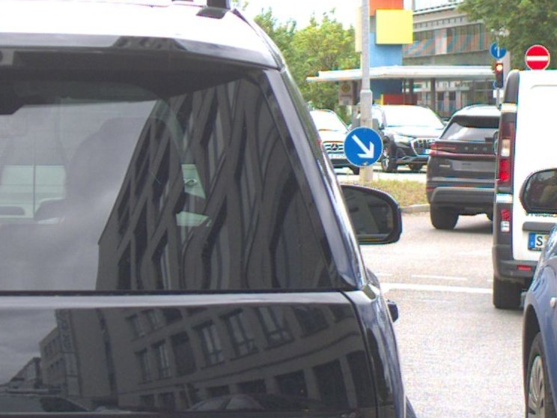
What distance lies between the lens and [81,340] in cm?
384

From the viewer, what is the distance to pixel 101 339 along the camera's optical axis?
3.83m

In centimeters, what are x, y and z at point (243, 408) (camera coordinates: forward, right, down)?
(381, -5, 29)

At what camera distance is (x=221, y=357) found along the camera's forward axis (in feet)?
12.6

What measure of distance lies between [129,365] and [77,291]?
0.25 metres

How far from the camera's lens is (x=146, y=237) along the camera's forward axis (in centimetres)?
440

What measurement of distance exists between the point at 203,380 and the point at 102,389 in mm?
153

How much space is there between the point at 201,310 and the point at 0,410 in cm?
35

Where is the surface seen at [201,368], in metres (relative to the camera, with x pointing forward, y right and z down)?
(3.86, -0.11, 0.24)

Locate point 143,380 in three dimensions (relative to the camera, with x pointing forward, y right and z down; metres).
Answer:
(3.82, -0.20, 0.25)

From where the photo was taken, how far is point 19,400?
3807mm

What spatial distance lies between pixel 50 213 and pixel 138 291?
0.21 metres

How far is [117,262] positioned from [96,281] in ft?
0.24

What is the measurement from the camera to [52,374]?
383 centimetres

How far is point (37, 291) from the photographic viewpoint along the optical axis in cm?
392

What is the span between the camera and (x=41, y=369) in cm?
379

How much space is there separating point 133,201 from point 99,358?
29cm

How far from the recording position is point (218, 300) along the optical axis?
13.1 ft
